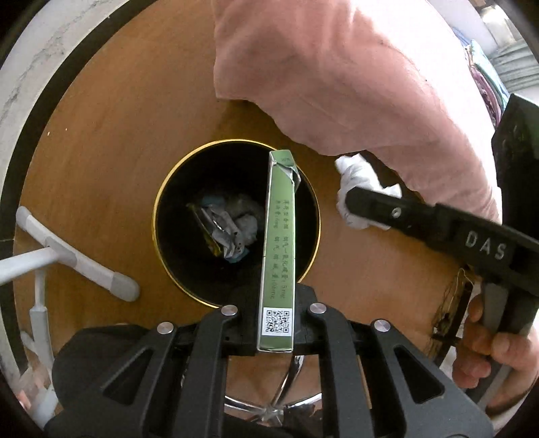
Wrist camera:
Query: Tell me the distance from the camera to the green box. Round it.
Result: Roughly 8 centimetres from the viewpoint.
